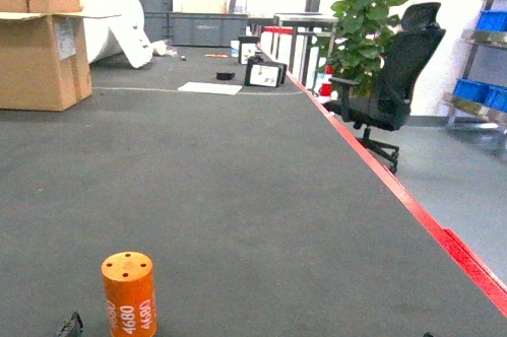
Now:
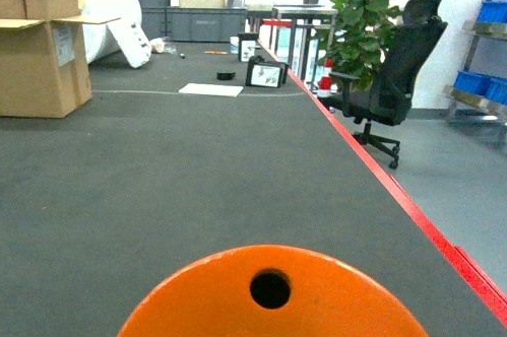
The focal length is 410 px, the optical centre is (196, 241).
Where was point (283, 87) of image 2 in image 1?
[282, 87]
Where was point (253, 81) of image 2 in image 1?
[252, 81]
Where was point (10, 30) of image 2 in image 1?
[11, 22]
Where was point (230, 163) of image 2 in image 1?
[225, 153]
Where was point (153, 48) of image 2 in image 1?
[155, 50]
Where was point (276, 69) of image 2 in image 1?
[275, 69]
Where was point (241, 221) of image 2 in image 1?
[234, 204]
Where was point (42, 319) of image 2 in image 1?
[33, 287]
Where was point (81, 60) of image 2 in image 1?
[82, 56]
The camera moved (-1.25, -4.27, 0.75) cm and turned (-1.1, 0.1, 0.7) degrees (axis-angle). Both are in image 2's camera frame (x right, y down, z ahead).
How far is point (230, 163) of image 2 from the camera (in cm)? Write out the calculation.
Same point in image 1: (225, 153)
Lens distortion: small
Corrected for the turn = (225, 153) rotated by (1.1, -0.1, -0.7) degrees = (223, 144)
Shift in y = 144 - 163 = -19 px
Pixels from centre = 144 - 241 = -97 px
Depth = (focal length * move down - pixels from centre * move ahead) / shift = (410 * (-4.27) - (-97) * 0.75) / (-19) = (-1750.7 - (-72.75)) / (-19) = -1677.95 / (-19) = 88.3 cm
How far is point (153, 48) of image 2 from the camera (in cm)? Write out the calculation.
Same point in image 1: (155, 50)
Lens distortion: small
Corrected for the turn = (155, 50) rotated by (1.1, -0.1, -0.7) degrees = (151, 41)
Shift in y = 41 - 48 = -7 px, too small to triangulate
Depth by eye ≈ 227.5 cm
